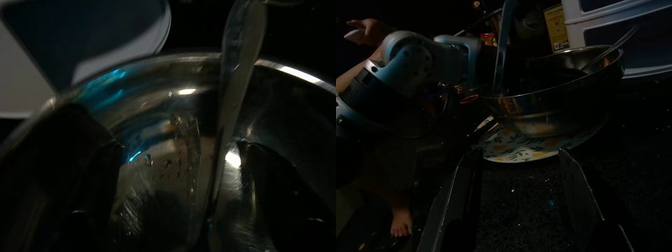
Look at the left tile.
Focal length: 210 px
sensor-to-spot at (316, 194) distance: 6 centimetres.
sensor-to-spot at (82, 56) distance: 17 centimetres.
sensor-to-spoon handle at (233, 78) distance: 10 centimetres.
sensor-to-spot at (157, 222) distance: 11 centimetres.
